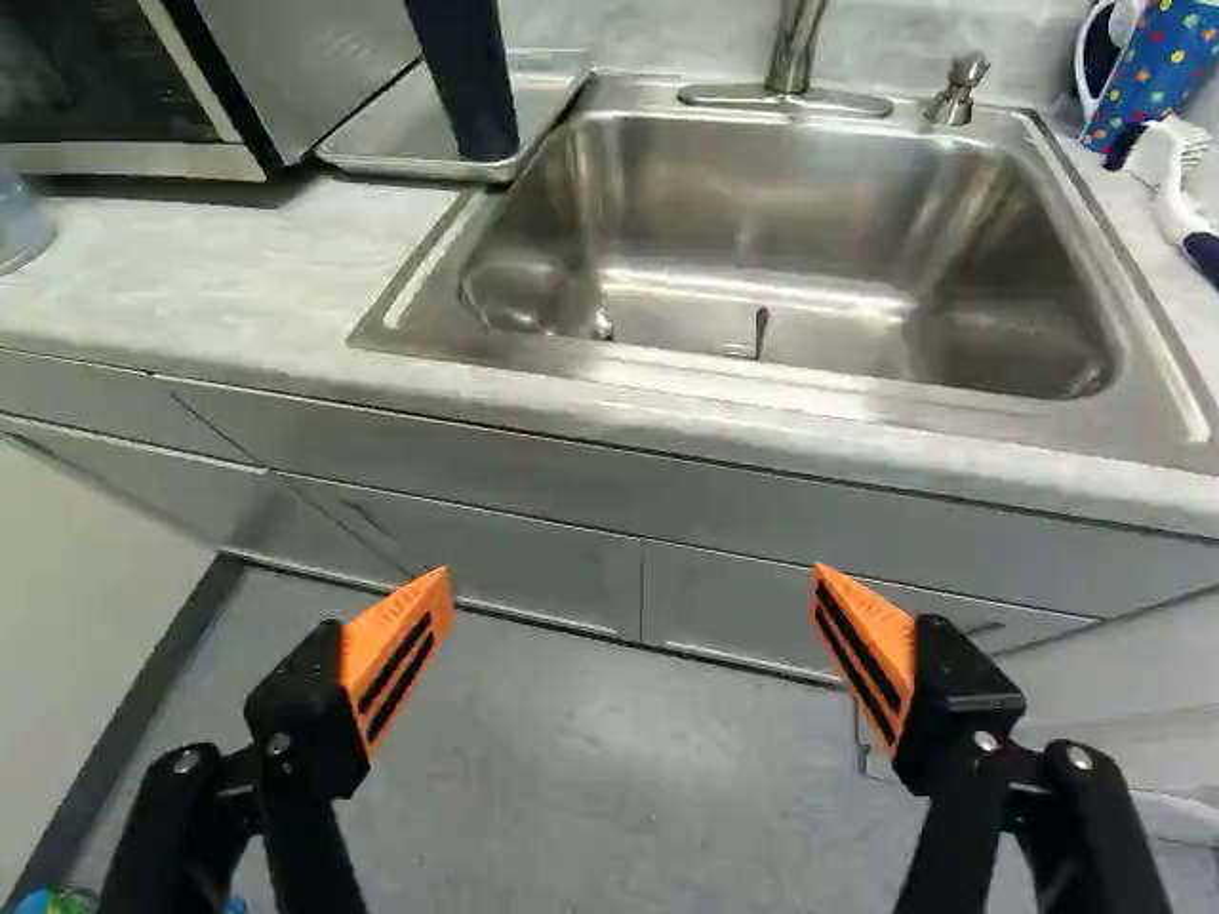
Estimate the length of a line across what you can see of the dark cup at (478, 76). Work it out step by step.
Real span ≈ 7.3 cm
Opposite edges: (434, 84), (507, 71)
Apparent span = √((507 - 434)² + (84 - 71)²) = 74 px
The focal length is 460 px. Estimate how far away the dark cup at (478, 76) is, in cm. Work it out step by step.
Distance = focal length · real span / apparent span = 460 · 7.3 / 74 = 45.4 cm
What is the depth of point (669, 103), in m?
0.57
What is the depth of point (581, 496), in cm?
41.0
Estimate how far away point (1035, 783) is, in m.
0.10
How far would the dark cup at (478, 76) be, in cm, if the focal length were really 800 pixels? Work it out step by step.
Distance = focal length · real span / apparent span = 800 · 7.3 / 74 = 78.9 cm
